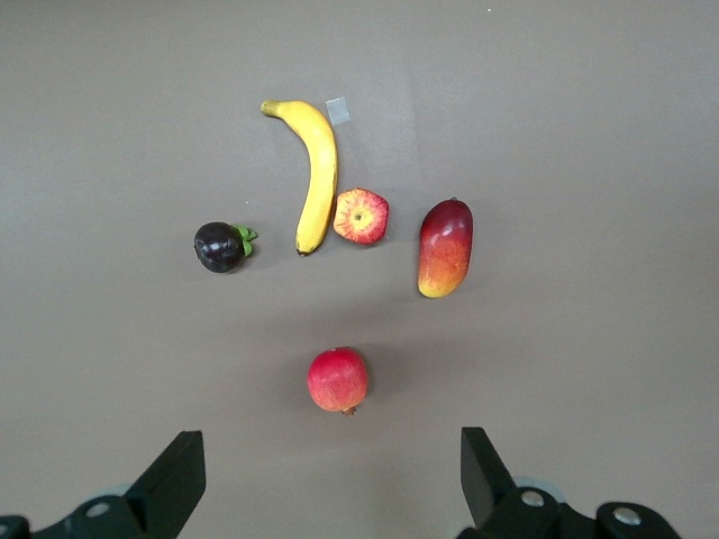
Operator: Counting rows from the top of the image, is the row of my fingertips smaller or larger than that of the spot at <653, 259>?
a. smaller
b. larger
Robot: b
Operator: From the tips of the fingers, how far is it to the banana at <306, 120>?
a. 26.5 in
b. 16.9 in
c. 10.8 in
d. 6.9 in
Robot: b
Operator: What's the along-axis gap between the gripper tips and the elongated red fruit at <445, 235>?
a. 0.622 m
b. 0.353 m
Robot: b
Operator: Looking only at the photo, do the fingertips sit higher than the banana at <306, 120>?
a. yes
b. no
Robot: b
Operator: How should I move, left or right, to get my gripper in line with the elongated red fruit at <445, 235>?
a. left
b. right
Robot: b
